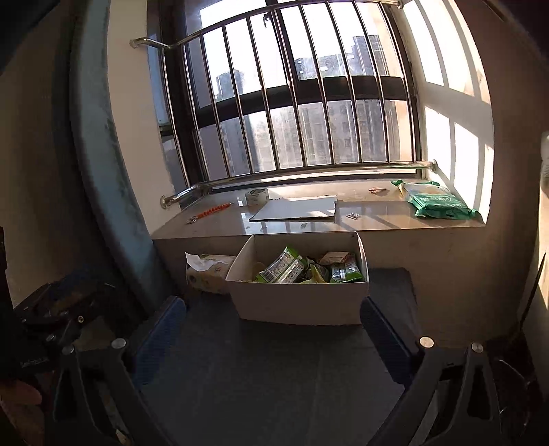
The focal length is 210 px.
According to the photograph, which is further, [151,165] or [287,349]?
[151,165]

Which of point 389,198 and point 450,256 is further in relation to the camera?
point 389,198

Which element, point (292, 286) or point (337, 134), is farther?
point (337, 134)

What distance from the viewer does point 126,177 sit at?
23.10 inches

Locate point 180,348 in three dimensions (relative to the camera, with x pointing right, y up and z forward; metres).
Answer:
(-0.207, -0.255, 0.405)

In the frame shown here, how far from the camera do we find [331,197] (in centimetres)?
74.6

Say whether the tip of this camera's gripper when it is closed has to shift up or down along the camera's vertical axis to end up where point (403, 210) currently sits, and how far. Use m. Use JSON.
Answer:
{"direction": "up", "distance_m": 0.120}

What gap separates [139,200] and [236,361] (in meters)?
0.705

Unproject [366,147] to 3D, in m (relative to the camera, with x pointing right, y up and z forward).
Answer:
(0.419, 0.392, 0.785)

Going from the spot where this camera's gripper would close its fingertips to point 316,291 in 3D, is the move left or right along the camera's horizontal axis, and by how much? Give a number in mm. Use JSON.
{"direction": "right", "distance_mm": 83}

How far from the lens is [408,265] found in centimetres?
50.8

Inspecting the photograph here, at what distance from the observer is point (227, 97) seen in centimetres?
82.6

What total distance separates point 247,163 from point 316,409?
38.43 inches

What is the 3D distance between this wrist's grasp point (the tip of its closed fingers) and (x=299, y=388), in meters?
0.283

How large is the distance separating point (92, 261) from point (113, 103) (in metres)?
0.616

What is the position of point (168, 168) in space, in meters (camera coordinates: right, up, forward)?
(-0.493, 0.334, 0.905)

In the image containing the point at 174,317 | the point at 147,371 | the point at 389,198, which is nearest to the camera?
the point at 147,371

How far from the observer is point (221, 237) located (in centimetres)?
62.7

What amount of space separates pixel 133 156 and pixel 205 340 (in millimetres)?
732

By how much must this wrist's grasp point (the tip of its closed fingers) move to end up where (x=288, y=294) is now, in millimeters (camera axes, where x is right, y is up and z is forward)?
(33, -72, 262)

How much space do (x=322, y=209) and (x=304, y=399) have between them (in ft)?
1.752

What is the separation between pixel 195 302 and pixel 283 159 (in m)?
0.711

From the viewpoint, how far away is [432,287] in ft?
1.689

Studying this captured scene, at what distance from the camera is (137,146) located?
2.236 feet

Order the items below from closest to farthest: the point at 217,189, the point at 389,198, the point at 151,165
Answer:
the point at 389,198 → the point at 151,165 → the point at 217,189

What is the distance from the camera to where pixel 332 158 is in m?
0.845

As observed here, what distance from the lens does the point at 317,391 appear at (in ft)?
0.919
